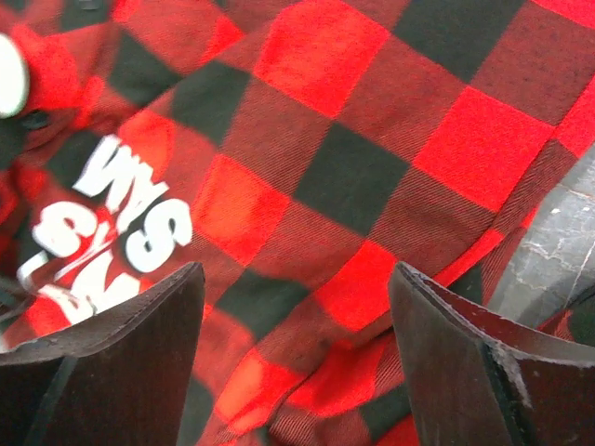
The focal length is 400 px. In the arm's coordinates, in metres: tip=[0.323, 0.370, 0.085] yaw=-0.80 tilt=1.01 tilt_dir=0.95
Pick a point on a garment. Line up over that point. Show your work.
Garment: at (297, 143)
Where the gripper would land: (317, 268)
Error right in the image ≈ -0.004 m
Error up in the image ≈ 0.053 m
Image right, in the arm's axes = (cos(yaw), sin(yaw)) = (cos(-0.80), sin(-0.80)) = (0.697, -0.717)
Image up, in the arm's axes = (-sin(yaw), cos(yaw)) = (0.717, 0.697)
Move = error right × image right + error up × image up = -0.004 × (0.697, -0.717) + 0.053 × (0.717, 0.697) = (0.035, 0.040) m
New position = tip + move = (0.323, 0.370) + (0.035, 0.040) = (0.358, 0.410) m
Distance to move = √(0.035² + 0.040²) = 0.053 m
Lined up to begin with (within 0.02 m)? 0.053 ≥ 0.02, so no
